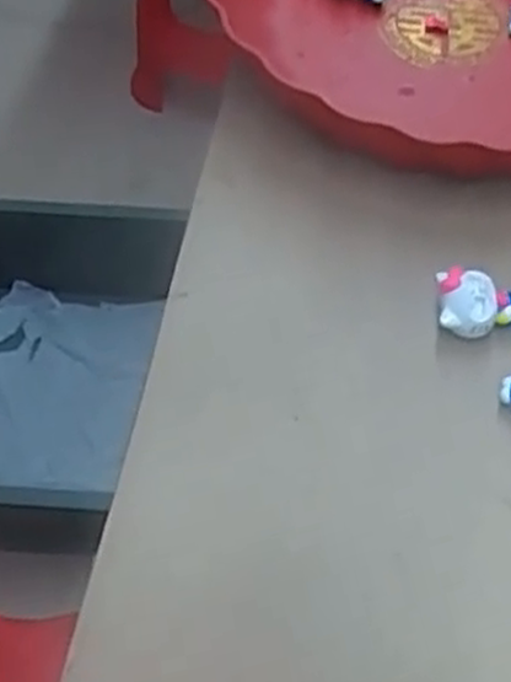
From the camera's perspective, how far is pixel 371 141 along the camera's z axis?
1.210ft

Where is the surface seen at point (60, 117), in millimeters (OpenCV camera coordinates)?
(-317, -364, 1538)

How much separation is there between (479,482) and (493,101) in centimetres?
18.9

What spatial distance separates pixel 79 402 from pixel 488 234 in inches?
33.59

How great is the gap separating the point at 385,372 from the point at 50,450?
853 millimetres

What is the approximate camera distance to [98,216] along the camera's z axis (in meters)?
1.114

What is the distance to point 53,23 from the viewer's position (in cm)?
149.2

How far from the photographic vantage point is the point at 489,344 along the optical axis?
0.362 meters

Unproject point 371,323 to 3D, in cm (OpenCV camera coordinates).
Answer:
(4.5, -0.7, 36.5)

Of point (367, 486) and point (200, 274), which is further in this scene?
point (200, 274)

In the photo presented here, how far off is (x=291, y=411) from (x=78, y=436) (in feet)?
2.758

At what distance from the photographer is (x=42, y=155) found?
1589 mm

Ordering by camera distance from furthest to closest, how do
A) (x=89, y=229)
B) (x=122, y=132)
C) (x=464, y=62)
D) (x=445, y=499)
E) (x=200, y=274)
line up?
(x=122, y=132) → (x=89, y=229) → (x=464, y=62) → (x=200, y=274) → (x=445, y=499)

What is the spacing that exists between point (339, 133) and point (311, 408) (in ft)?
0.357

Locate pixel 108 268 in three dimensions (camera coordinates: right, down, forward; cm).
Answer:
(-17.9, -8.9, 117.0)

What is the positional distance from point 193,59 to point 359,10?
36.16 inches

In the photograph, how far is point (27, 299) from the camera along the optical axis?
1207 millimetres

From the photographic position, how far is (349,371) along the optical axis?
0.359 m

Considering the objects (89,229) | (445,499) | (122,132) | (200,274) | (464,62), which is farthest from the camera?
(122,132)

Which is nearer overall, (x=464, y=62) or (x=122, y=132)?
(x=464, y=62)

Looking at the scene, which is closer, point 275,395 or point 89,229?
point 275,395

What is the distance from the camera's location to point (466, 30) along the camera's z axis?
0.453 meters

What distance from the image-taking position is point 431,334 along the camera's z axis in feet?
1.195
